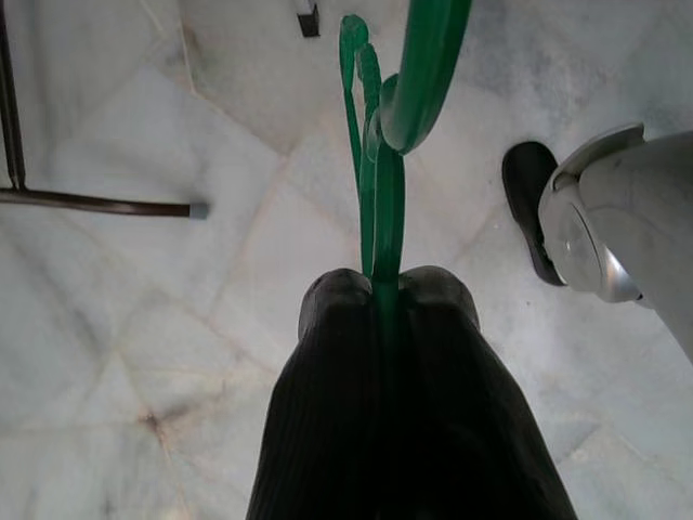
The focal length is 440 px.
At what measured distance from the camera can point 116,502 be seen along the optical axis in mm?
817

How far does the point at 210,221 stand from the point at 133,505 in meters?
0.573

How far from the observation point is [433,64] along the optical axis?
0.188 feet

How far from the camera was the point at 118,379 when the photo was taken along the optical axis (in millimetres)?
767

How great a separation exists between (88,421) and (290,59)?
74.0 centimetres

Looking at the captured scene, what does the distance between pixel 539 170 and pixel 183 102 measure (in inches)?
19.59

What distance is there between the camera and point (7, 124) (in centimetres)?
53.5

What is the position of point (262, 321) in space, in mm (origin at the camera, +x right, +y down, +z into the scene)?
(-137, 97, 677)

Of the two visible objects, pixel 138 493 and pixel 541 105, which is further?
pixel 138 493

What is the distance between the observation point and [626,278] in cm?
26.4

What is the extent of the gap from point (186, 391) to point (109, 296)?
0.679 feet

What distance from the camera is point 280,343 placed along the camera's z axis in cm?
68.0

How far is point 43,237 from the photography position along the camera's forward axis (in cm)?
73.9

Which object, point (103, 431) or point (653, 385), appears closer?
point (653, 385)

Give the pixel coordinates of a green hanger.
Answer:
(374, 184)

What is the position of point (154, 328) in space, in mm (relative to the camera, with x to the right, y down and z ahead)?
(-327, 117, 723)

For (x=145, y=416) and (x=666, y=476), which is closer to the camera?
(x=666, y=476)

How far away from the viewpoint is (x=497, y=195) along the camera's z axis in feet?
1.901
